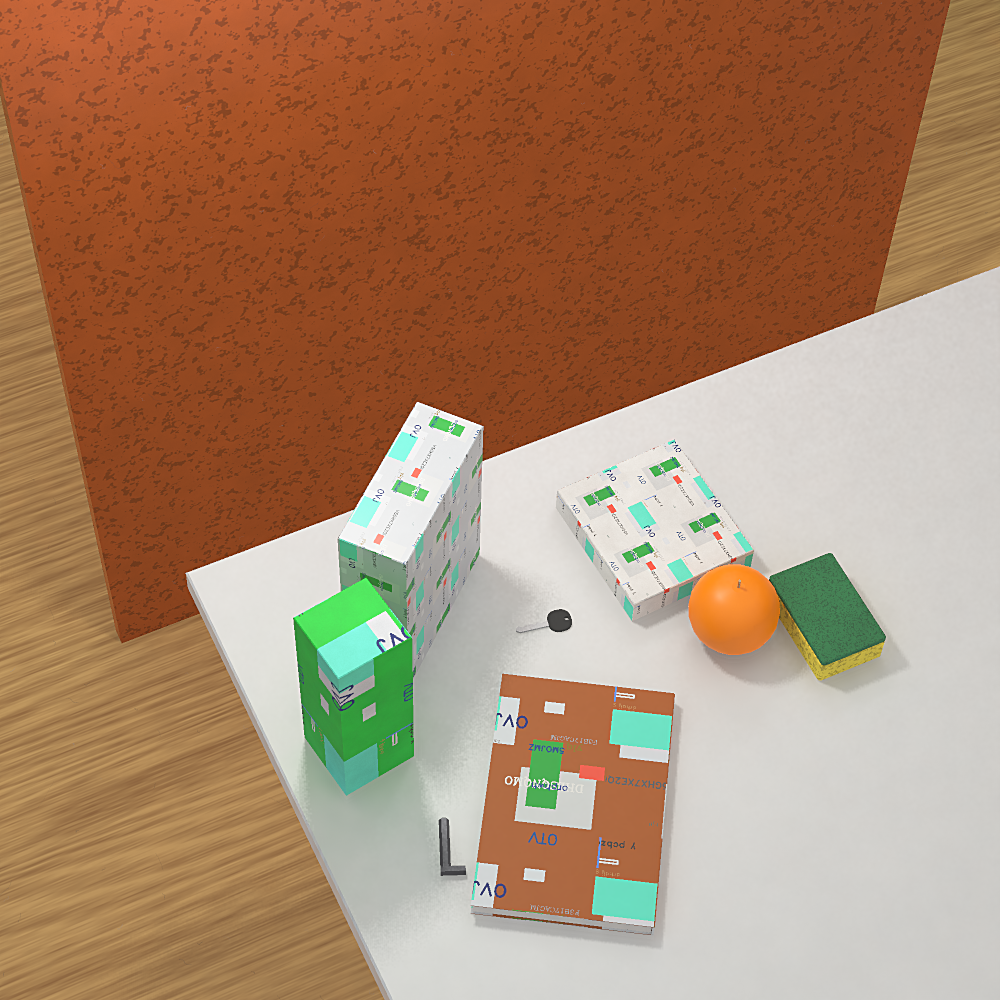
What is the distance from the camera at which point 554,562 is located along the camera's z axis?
214.9 centimetres

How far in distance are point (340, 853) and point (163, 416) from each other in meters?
0.700

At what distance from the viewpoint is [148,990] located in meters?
2.566

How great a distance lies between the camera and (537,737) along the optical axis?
6.642 ft

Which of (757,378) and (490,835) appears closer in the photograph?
(490,835)

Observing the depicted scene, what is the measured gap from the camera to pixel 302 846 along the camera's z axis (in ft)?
8.759

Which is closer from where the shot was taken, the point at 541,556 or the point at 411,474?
the point at 411,474

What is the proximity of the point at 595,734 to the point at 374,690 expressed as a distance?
23.5cm

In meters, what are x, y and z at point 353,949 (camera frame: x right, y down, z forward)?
(-0.164, 0.504, 2.599)

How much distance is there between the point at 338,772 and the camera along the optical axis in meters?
1.989

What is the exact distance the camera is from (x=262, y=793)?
2707mm

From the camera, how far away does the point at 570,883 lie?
6.384 ft

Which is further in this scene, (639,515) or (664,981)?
(639,515)

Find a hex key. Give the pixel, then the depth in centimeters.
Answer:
(445, 851), 197.0 centimeters

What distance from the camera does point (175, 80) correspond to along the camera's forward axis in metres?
2.129

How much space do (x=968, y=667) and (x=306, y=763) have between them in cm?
60.2

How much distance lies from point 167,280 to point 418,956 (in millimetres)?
778

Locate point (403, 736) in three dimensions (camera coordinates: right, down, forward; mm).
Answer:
(-83, 203, 1988)
